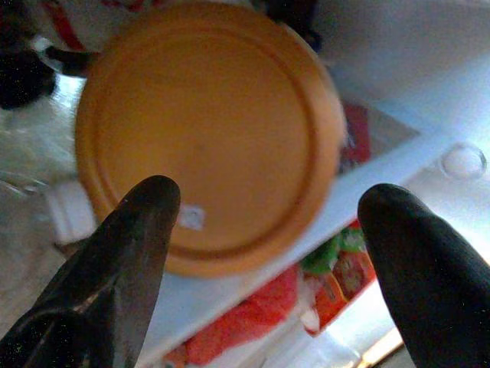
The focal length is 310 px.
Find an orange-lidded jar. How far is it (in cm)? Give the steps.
Position in the image: (207, 130)
Opposite edges: (100, 56), (316, 213)
Apparent size = sqrt((316 - 100)**2 + (213 - 56)**2) = 267 px
Actual size ~ 12.2 cm
Depth = focal length * actual size / apparent size = 310 * 12.2 / 267 = 14.2 cm
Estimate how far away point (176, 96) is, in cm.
14.2
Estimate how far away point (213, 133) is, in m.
0.142
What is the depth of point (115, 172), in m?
0.147
